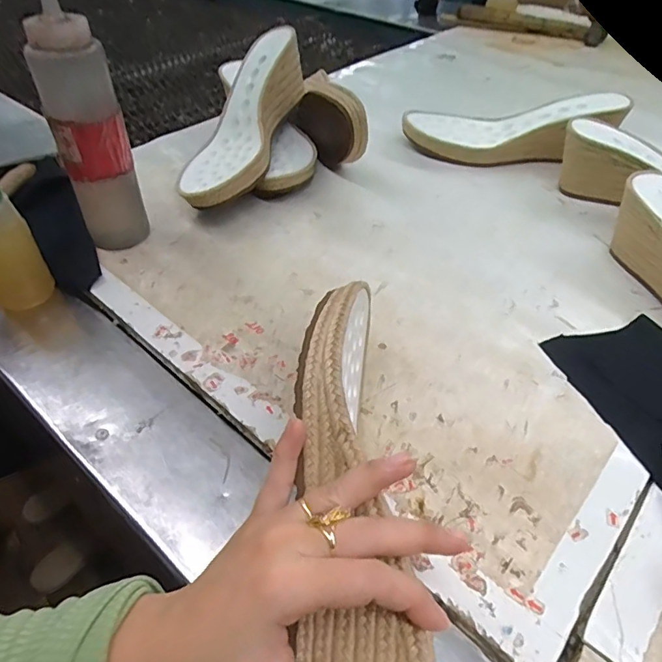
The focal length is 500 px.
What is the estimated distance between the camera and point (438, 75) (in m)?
0.827

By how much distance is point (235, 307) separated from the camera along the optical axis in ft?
1.396

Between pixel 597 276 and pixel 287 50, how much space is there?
0.406 m

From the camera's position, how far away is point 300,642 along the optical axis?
23.3cm

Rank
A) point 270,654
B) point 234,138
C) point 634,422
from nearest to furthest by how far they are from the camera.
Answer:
point 270,654 → point 634,422 → point 234,138

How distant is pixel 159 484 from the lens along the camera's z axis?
0.333 m

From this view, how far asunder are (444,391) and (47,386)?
1.014 feet

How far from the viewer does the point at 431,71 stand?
2.736 ft

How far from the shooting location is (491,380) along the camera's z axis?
0.377m

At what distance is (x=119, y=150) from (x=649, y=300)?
1.592ft

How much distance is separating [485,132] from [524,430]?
0.433 meters

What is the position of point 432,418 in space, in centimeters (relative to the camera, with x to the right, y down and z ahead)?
(7.2, 6.2, 35.1)

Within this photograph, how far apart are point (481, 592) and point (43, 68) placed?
1.526 feet

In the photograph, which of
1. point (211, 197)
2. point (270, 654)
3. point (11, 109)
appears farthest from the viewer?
point (11, 109)

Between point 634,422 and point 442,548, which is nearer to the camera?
point 442,548

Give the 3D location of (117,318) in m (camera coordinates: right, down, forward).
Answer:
(-0.180, -0.010, 0.419)

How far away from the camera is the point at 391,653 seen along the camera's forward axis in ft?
0.725

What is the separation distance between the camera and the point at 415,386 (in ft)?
1.221

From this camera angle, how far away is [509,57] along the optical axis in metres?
0.910

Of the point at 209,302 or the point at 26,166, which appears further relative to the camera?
the point at 26,166

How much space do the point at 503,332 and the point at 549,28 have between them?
2.943 feet

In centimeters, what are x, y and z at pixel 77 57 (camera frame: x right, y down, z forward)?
(-19.2, -20.7, 37.6)

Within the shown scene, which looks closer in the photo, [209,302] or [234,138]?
[209,302]
